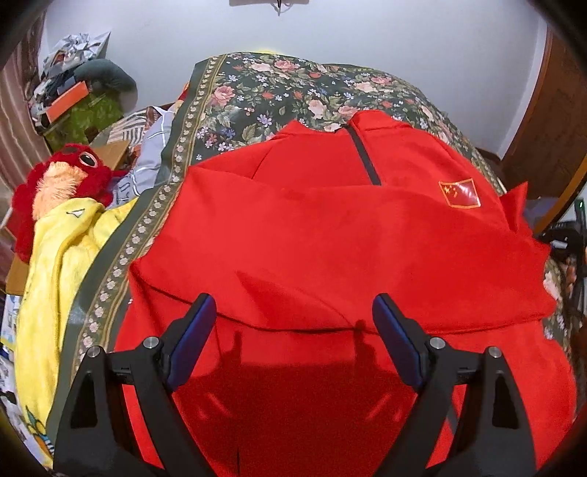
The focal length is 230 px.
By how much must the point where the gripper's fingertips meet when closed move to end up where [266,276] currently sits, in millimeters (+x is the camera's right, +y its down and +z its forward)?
(-26, 3, 79)

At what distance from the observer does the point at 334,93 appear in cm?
44.6

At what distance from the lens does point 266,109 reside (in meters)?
0.380

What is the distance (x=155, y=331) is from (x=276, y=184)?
22.1 cm

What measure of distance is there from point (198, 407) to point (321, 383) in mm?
98

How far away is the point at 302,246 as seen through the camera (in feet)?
0.735

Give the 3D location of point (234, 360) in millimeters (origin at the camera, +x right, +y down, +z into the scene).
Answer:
(-48, 100, 159)

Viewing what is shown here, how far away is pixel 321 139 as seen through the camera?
0.312m

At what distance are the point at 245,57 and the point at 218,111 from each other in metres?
0.226

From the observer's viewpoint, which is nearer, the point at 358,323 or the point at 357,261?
the point at 358,323

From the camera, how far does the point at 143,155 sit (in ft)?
1.112

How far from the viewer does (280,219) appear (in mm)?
253

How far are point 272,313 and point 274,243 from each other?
7.8 cm

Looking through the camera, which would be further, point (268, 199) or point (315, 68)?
point (315, 68)

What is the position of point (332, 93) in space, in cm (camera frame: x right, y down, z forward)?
(9.1, -33.5, 44.6)

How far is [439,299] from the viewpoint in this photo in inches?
6.41

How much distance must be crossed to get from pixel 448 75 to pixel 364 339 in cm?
172.7

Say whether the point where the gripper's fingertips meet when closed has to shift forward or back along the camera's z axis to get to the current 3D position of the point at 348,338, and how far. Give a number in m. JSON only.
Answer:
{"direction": "forward", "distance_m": 0.027}

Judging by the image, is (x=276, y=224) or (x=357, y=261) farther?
(x=276, y=224)

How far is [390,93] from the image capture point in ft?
1.405

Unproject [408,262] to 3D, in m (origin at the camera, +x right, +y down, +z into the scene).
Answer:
(0.102, 0.023, 0.181)

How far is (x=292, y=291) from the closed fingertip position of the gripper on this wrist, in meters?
0.061

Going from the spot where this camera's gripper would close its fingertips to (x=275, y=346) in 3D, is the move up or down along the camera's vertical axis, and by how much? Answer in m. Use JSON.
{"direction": "down", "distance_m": 0.054}

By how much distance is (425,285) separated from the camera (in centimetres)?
16.9

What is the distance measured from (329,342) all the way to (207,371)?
0.102 metres

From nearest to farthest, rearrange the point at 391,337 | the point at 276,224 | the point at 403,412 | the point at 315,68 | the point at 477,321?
the point at 391,337 < the point at 403,412 < the point at 477,321 < the point at 276,224 < the point at 315,68

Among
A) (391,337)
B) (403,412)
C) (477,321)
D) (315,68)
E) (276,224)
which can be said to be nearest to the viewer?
(391,337)
